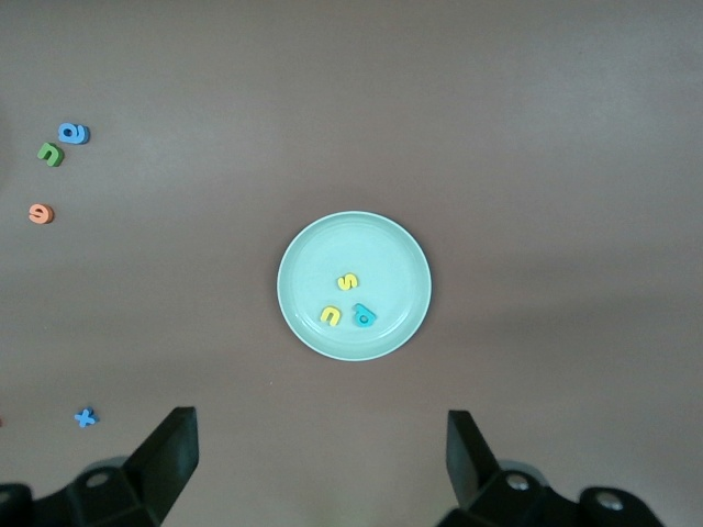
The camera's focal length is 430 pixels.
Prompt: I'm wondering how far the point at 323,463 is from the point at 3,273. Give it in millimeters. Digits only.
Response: 523

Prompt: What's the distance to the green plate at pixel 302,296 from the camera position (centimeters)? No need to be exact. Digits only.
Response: 57

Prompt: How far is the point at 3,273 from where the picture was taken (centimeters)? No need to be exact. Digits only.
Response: 58

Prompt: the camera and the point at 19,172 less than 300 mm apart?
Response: no

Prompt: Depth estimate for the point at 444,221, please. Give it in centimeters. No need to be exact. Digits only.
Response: 55

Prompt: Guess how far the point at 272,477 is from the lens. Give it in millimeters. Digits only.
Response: 628

